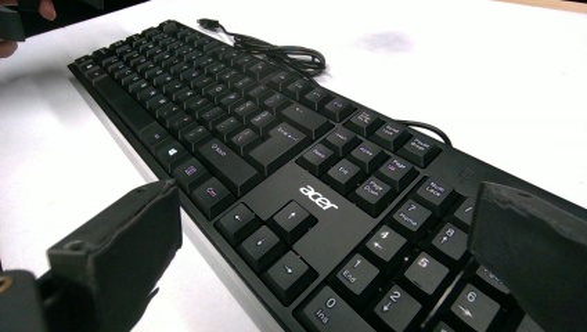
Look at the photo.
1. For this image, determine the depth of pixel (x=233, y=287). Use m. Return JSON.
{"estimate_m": 0.144}
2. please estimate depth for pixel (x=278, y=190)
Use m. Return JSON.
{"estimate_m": 0.162}
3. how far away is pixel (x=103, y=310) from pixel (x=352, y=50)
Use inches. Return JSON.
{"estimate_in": 11.7}
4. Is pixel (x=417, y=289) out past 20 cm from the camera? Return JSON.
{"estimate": false}
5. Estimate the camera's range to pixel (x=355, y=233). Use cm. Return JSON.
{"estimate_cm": 13.8}
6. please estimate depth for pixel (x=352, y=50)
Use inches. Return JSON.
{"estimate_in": 11.8}
